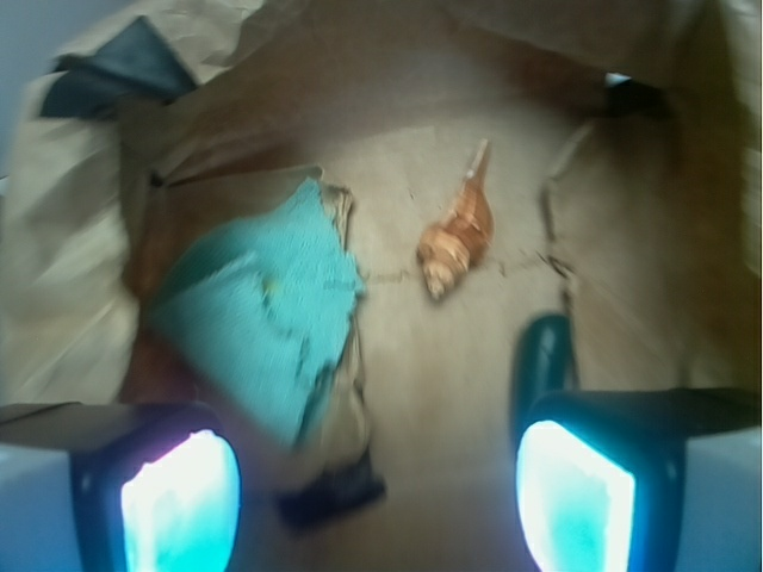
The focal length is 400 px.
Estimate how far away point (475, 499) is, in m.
0.179
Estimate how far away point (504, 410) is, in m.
0.183
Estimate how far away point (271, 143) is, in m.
0.194
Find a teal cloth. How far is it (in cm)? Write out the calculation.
Location: (255, 304)
Edge pixels: (210, 381), (340, 243)
Apparent span = sqrt((340 - 210)^2 + (381 - 243)^2) = 190 px
Actual span: about 8.2 cm
Depth = focal length * actual span / apparent span = 400 * 8.2 / 190 = 17.3 cm
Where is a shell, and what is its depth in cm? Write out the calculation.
Location: (454, 243)
Edge pixels: (448, 211), (491, 239)
Apparent span = sqrt((491 - 448)^2 + (239 - 211)^2) = 51 px
Actual span: about 2.2 cm
Depth = focal length * actual span / apparent span = 400 * 2.2 / 51 = 17.3 cm
